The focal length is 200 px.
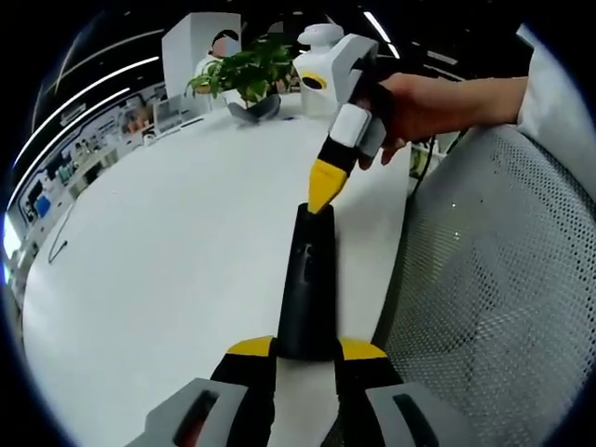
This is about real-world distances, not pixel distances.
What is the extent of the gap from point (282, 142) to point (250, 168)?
0.13 m

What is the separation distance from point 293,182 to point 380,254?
0.499ft

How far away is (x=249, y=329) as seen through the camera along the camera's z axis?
13.0cm

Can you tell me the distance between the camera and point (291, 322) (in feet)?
0.40

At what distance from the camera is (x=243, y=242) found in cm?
18.9

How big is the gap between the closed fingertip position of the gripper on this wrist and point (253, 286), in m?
0.05

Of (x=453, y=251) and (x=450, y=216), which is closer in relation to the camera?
(x=453, y=251)

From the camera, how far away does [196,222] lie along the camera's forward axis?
0.695 feet

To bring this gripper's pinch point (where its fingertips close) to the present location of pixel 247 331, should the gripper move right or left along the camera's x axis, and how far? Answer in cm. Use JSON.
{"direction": "left", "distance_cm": 4.2}

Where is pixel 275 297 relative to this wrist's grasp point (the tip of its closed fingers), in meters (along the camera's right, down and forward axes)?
(-0.023, -0.005, 0.025)

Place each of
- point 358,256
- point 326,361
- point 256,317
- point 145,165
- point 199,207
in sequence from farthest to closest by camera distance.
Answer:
1. point 145,165
2. point 199,207
3. point 358,256
4. point 256,317
5. point 326,361

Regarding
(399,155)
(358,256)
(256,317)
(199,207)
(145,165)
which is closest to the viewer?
(256,317)

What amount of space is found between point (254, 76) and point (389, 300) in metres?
0.68

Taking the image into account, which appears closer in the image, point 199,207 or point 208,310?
point 208,310

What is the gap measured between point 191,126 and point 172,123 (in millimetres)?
2013

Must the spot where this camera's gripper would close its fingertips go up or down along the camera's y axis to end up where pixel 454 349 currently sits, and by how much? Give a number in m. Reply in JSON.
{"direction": "down", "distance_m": 0.019}

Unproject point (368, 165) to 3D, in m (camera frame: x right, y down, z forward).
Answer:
(0.056, -0.069, 0.167)

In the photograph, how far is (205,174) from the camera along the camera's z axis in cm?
29.6

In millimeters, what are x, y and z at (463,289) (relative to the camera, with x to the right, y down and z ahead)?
(108, 34, 102)

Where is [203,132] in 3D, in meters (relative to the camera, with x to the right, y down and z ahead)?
(-0.349, -0.358, 0.520)

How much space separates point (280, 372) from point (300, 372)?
0.01 m

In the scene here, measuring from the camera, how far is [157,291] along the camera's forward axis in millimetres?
146

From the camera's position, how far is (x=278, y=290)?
0.503ft

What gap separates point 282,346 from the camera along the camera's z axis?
4.45 inches

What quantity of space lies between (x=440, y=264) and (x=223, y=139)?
52.4 cm

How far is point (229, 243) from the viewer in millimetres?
188

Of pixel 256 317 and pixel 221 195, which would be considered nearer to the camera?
pixel 256 317
